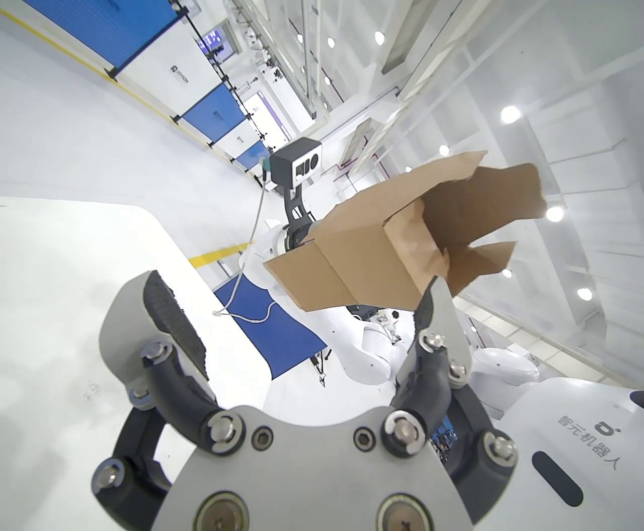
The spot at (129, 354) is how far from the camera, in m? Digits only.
0.076
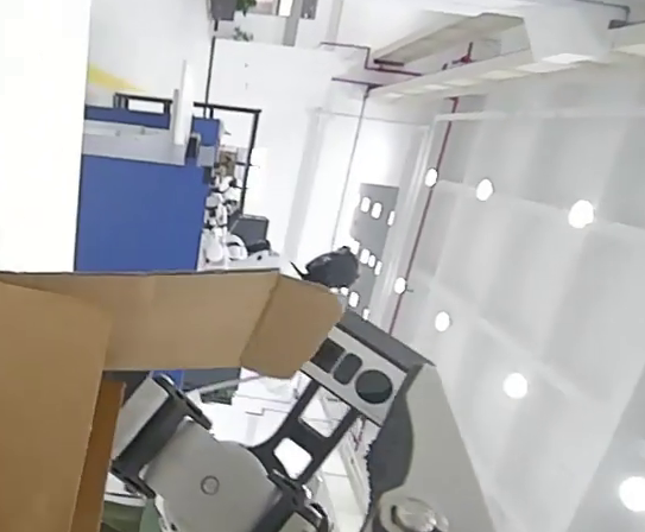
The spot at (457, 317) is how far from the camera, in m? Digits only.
7.411
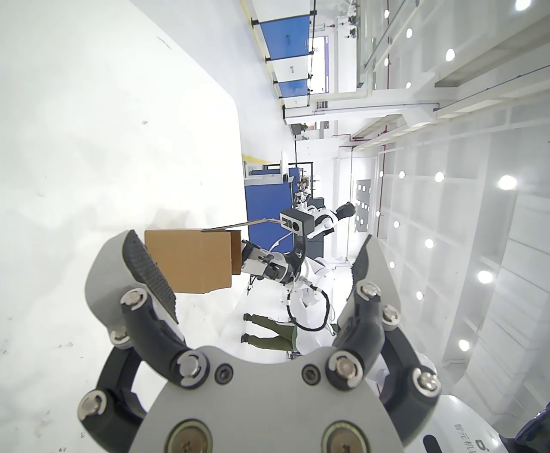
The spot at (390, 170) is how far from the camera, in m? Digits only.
6.826
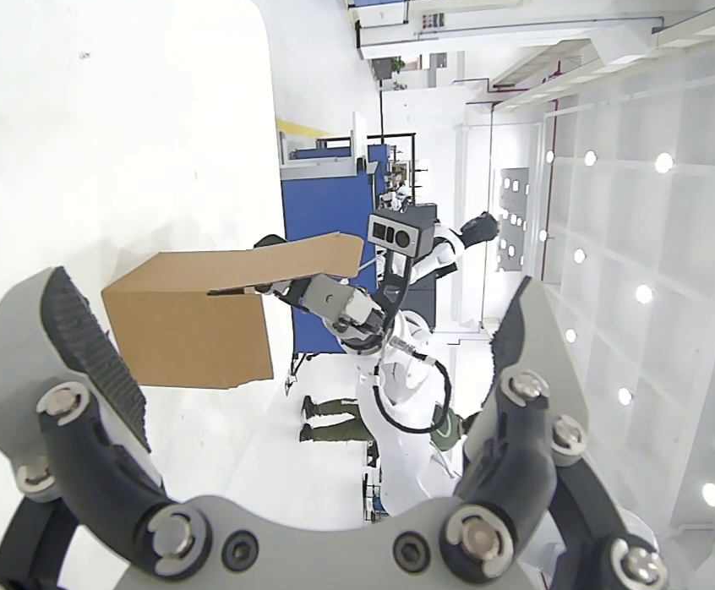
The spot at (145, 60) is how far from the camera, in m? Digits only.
0.308
